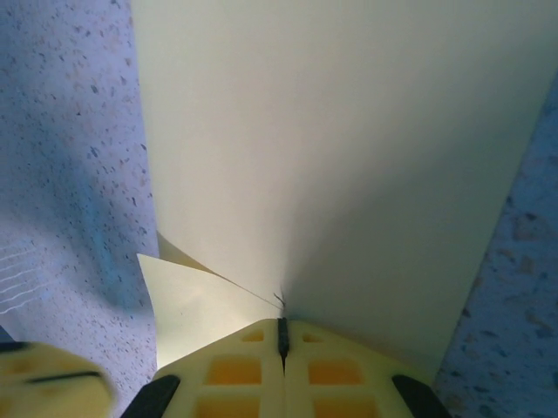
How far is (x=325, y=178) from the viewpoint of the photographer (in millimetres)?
72

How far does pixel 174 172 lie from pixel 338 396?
78 mm

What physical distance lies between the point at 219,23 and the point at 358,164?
46mm

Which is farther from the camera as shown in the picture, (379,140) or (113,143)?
(113,143)

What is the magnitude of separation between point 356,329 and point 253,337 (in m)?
0.02

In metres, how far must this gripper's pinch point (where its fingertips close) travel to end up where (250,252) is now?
0.03

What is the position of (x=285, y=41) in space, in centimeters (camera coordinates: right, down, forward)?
(0.1, -3.4, 6.8)

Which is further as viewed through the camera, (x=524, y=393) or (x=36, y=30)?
(x=36, y=30)

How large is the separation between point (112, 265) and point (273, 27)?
0.447 feet

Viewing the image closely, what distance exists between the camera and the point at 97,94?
121 millimetres

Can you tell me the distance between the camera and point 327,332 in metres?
0.08

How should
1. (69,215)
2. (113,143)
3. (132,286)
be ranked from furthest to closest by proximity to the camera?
(69,215)
(132,286)
(113,143)

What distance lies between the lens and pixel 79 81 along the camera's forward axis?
4.96 inches

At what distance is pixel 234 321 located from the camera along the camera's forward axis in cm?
11.0

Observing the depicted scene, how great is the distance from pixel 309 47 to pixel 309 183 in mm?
27

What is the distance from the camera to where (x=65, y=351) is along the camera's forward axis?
124 mm

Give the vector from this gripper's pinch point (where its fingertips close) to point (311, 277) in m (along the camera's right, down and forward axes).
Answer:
(0.006, -0.019, -0.010)

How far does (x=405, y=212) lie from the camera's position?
0.209ft

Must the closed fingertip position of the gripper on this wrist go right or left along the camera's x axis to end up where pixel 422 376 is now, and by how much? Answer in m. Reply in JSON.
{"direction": "right", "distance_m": 0.029}

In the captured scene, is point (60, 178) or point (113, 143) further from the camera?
point (60, 178)

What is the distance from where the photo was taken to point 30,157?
18.7 centimetres

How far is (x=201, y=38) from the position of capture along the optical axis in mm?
82

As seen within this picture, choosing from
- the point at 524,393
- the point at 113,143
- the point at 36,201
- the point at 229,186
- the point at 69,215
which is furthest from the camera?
the point at 36,201

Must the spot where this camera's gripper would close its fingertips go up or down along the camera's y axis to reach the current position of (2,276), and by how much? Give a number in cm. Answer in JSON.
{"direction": "down", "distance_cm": 3.6}

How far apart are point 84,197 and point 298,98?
0.426 ft

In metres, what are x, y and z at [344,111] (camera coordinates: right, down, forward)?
(0.012, -0.019, 0.065)

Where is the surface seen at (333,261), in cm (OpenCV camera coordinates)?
(1.2, 1.1, 7.8)
